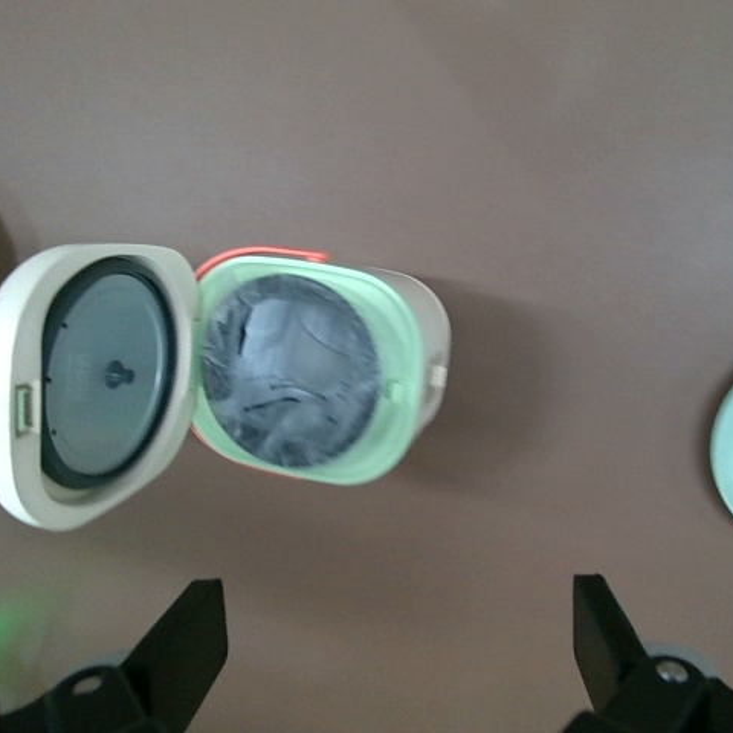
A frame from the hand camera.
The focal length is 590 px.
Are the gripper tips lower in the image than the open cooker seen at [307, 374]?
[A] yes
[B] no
[A]
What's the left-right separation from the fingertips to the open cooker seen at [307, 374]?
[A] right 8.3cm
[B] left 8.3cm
[B]
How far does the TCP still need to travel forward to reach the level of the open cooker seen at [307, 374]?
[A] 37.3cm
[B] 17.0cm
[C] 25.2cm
[C]
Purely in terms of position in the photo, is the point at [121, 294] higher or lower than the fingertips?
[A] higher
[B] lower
[A]
